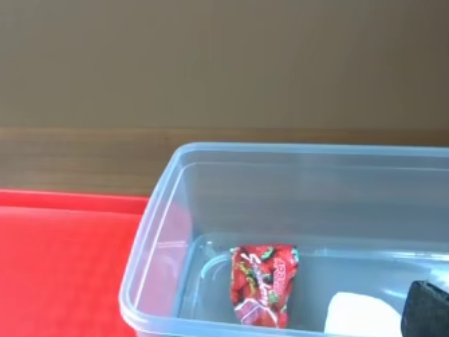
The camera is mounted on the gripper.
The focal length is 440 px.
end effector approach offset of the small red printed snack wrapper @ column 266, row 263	20.6 centimetres
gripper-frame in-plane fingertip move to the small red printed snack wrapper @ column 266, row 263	right 5.6 centimetres / down 16.3 centimetres
